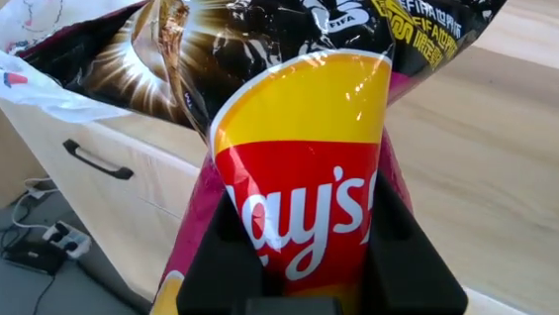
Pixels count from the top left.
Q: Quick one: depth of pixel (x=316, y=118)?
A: Around 0.07 m
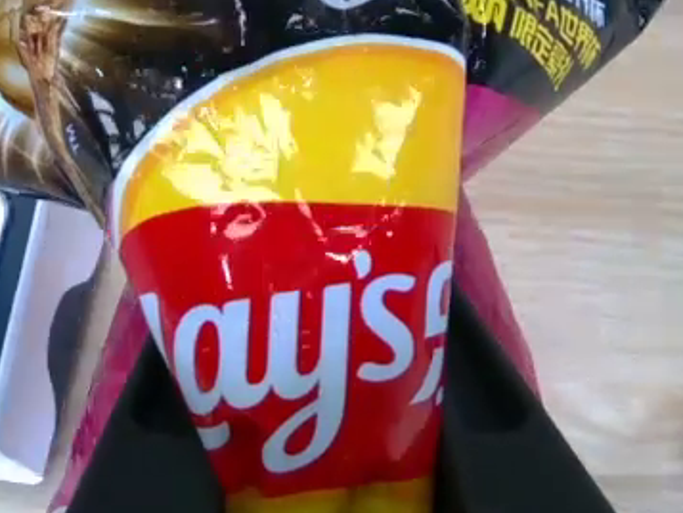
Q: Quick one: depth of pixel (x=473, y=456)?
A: Around 0.08 m
